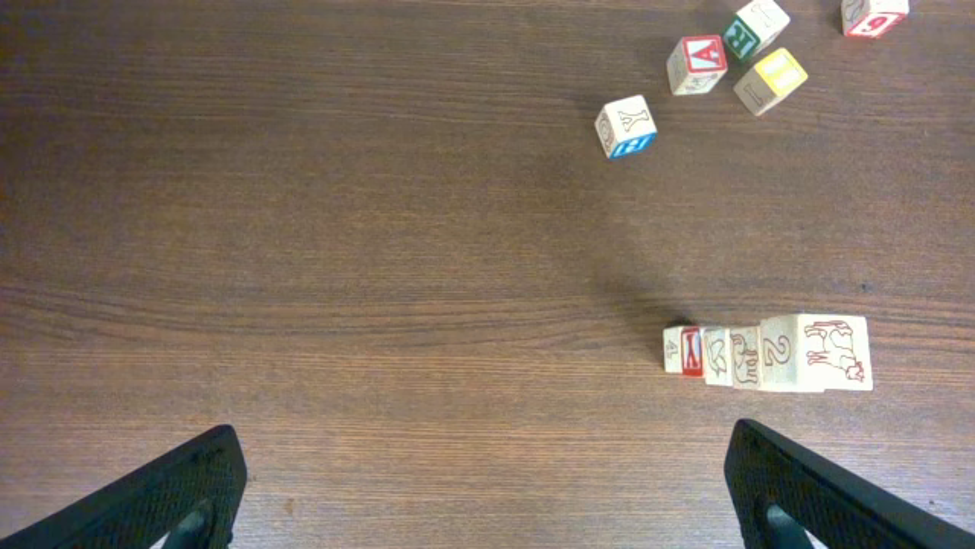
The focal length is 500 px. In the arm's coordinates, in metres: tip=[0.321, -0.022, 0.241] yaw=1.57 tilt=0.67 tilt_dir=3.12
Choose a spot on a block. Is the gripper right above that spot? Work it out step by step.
Block: pixel (625, 122)
Going straight down, the gripper lands at: (479, 401)
Offset right in the picture ≈ 0.100 m
Offset up in the picture ≈ 0.194 m
Picture right, in the arm's axes = (cos(yaw), sin(yaw)) = (cos(1.57), sin(1.57)) = (0.001, 1.000)
Picture up, in the arm's axes = (-sin(yaw), cos(yaw)) = (-1.000, 0.001)
Move = offset right * picture right + offset up * picture up = 0.100 * (0.001, 1.000) + 0.194 * (-1.000, 0.001) = (-0.194, 0.100) m
Goal = tip + move = (0.321, -0.022) + (-0.194, 0.100) = (0.127, 0.078) m
Distance to move = sqrt((-0.194)^2 + 0.100^2) = 0.218 m
Lined up (within 0.02 m)? 0.218 >= 0.02, so no
